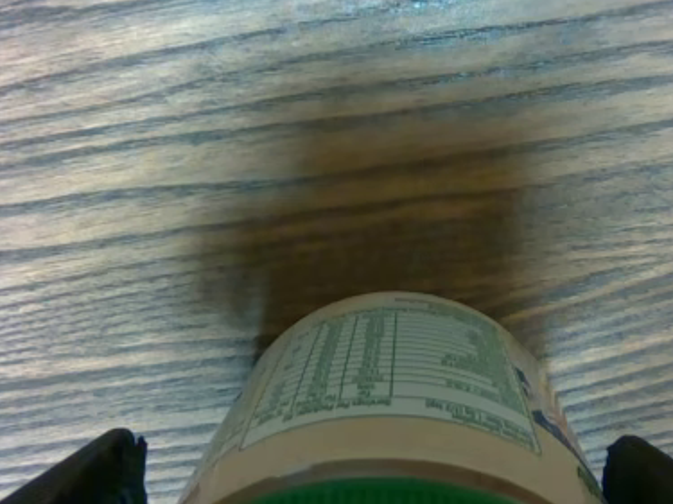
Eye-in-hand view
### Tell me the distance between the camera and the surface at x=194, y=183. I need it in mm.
118 mm

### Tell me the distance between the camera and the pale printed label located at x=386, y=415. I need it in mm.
73 mm

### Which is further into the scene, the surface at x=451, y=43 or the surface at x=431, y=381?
The surface at x=451, y=43

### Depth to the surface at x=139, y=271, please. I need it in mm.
124 mm

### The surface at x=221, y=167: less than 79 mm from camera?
Nope

